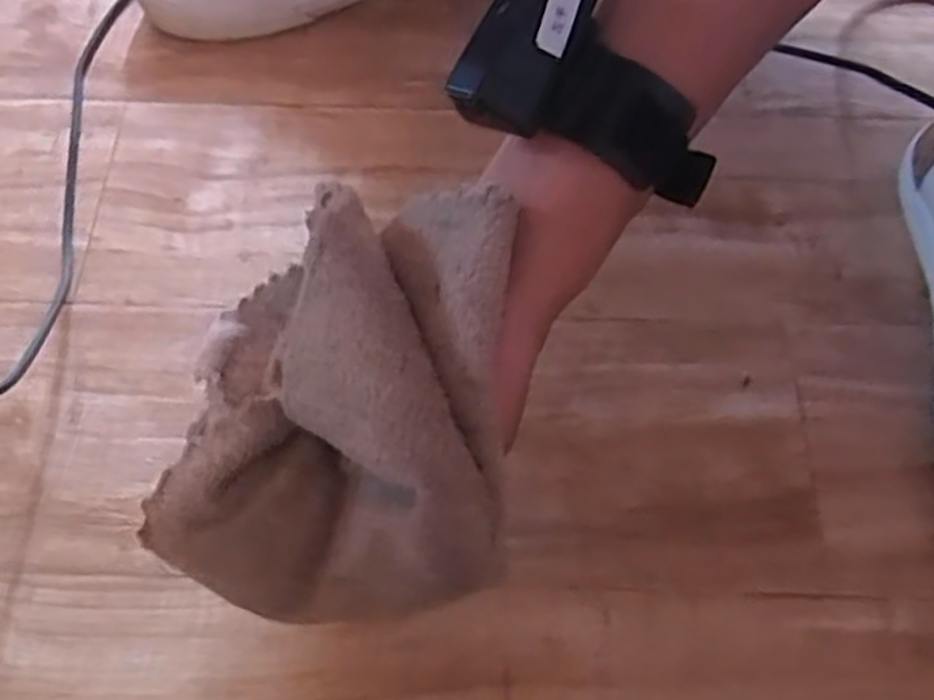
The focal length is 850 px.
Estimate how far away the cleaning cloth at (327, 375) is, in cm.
31.7
